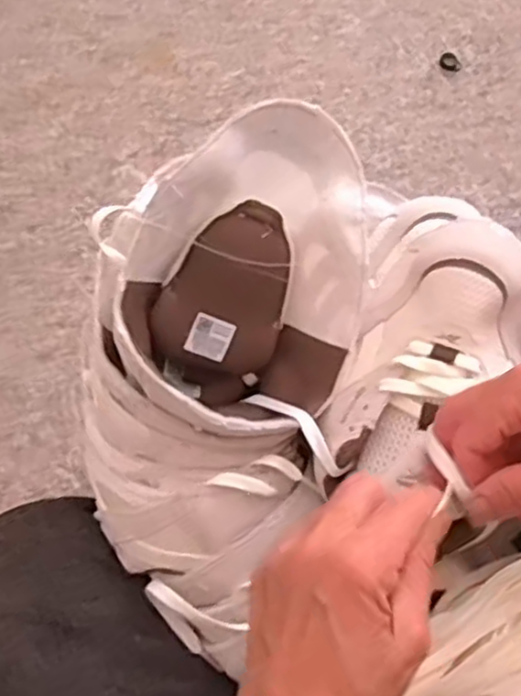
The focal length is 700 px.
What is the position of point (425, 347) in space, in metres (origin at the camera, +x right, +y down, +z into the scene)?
(0.100, 0.000, 0.408)

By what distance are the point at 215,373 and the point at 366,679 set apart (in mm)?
244

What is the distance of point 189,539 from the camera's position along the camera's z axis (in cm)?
42.1

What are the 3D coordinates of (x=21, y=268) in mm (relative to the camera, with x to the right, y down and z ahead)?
(-307, -106, 968)

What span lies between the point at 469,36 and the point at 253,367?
0.780m

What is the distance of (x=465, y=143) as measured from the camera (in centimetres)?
94.6

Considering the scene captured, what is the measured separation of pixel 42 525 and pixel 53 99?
0.768 meters

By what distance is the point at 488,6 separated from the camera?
1.012m

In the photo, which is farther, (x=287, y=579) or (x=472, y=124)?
(x=472, y=124)

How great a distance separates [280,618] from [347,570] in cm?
3.7

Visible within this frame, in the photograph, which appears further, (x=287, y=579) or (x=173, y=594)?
(x=173, y=594)

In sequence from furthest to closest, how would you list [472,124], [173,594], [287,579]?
[472,124]
[173,594]
[287,579]

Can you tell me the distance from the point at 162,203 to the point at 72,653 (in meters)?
0.254

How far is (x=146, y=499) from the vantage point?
417 millimetres

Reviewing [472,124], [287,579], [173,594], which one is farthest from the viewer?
[472,124]

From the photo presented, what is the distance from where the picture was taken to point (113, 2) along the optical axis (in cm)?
107.7

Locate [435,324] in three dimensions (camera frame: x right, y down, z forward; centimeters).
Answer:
(10.7, -1.4, 41.2)

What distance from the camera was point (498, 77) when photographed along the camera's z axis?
971 mm

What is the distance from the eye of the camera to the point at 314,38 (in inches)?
40.72

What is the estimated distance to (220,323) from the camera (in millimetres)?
454

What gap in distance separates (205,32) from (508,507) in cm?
93.4

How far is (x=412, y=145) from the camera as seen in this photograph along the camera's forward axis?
3.145 ft
